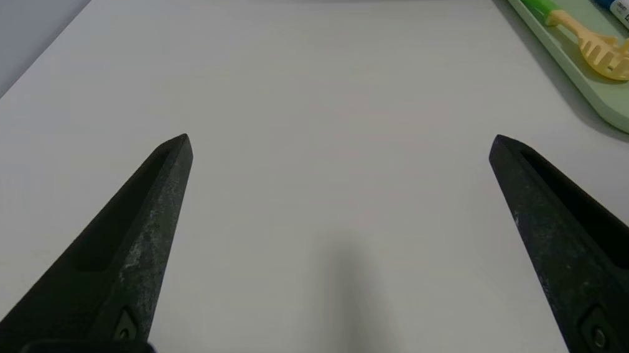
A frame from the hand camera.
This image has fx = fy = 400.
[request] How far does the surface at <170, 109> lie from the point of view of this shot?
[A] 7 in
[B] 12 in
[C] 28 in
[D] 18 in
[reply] [B]
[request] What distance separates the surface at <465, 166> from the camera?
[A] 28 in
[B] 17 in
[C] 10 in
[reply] [C]
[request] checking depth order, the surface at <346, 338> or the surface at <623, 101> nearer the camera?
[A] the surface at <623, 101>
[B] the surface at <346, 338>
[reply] [B]
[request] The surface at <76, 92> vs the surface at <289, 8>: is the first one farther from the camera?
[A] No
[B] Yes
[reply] [A]
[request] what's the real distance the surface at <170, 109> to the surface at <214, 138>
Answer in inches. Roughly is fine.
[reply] 2 in
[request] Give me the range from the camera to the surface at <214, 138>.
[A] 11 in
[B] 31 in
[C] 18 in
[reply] [A]
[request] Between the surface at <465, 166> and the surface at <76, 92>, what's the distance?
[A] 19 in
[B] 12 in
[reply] [B]
